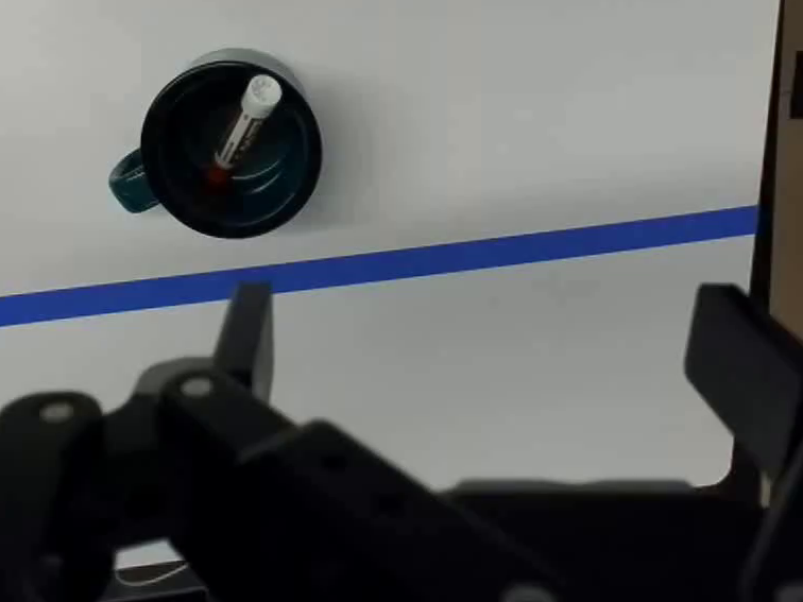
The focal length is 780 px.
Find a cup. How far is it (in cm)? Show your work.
Position in the image: (236, 208)
Edge pixels: (151, 104), (308, 197)
Apparent size = √((308 - 151)² + (197 - 104)²) = 182 px
True size ≈ 10.5 cm
Depth = focal length × true size / apparent size = 780 × 10.5 / 182 = 45.0 cm
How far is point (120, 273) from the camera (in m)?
0.56
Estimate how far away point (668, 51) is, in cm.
53.7
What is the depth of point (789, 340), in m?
0.13
